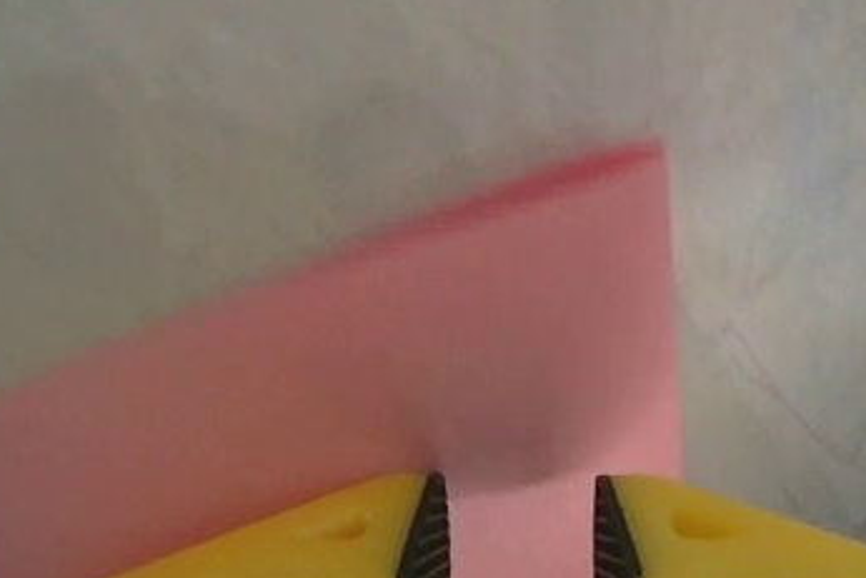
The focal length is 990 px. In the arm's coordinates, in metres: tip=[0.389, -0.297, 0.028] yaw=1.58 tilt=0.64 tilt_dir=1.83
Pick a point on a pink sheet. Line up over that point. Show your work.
Pink sheet: at (489, 346)
Spot straight below the gripper: (481, 489)
Gap right in the picture ≈ 0.000 m
Gap up in the picture ≈ 0.016 m
Picture right, in the arm's axes = (cos(yaw), sin(yaw)) = (cos(1.58), sin(1.58)) = (-0.009, 1.000)
Picture up, in the arm's axes = (-sin(yaw), cos(yaw)) = (-1.000, -0.009)
Move = gap right · picture right + gap up · picture up = 0.000 · (-0.009, 1.000) + 0.016 · (-1.000, -0.009) = (-0.016, 0.000) m
Target = tip + move = (0.389, -0.297) + (-0.016, 0.000) = (0.373, -0.297) m
Distance to move = √((-0.016)² + 0.000²) = 0.016 m
Already lined up (within 0.02 m)? 0.016 < 0.02, so yes
